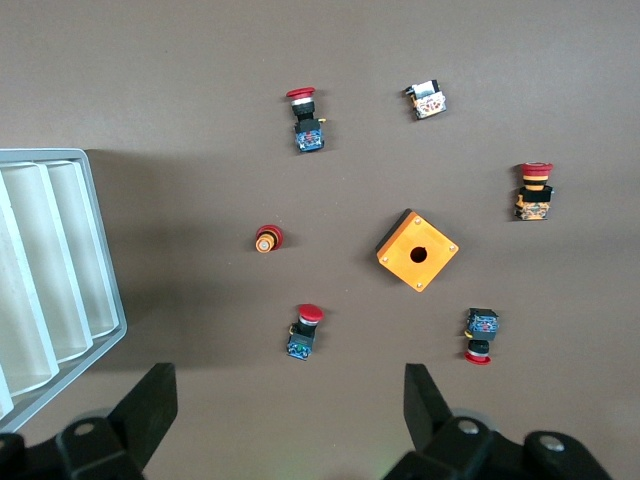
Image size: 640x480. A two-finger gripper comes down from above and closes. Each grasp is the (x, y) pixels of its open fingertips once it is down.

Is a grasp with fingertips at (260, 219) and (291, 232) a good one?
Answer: No

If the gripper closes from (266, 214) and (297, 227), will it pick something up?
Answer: No

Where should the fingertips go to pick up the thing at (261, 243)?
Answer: [[263, 254], [276, 221]]

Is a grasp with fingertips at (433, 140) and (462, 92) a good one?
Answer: No

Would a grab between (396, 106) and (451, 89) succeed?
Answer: Yes

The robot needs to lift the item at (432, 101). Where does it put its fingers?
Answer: [[403, 107], [446, 92]]

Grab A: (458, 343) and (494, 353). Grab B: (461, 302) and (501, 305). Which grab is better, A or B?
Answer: A

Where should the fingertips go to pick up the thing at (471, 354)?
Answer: [[451, 329], [501, 334]]

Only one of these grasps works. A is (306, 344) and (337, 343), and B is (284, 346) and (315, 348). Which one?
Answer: B

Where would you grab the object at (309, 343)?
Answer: [[284, 323], [321, 334]]

